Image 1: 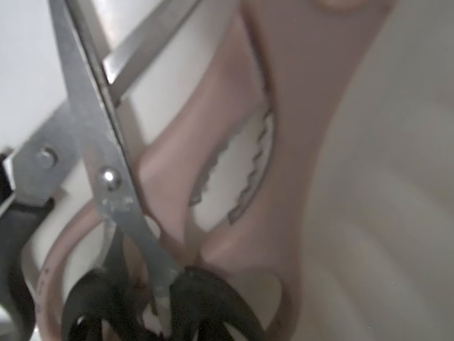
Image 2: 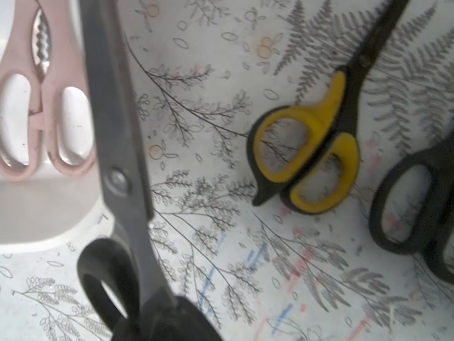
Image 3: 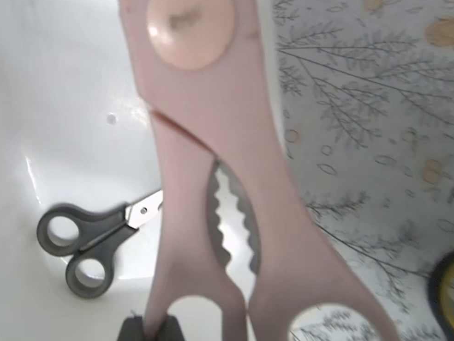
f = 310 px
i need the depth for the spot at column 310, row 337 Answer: 20.9 centimeters
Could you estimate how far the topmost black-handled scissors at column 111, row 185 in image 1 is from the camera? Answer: 7.5 centimeters
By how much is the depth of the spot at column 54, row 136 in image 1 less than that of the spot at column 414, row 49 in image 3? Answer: 15.5 centimeters
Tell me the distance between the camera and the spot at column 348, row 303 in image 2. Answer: 21.9 centimeters
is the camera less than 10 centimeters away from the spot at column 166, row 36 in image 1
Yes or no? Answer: Yes
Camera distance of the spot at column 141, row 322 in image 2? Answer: 9.4 centimeters
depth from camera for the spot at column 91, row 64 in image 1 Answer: 6.5 centimeters
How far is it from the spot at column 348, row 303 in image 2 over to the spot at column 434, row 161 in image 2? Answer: 9.5 centimeters
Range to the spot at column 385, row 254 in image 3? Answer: 21.3 centimeters
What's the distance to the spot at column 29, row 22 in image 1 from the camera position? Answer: 6.3 centimeters
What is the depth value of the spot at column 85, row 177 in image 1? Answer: 8.2 centimeters
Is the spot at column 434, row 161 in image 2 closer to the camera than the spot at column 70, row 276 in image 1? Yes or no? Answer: No
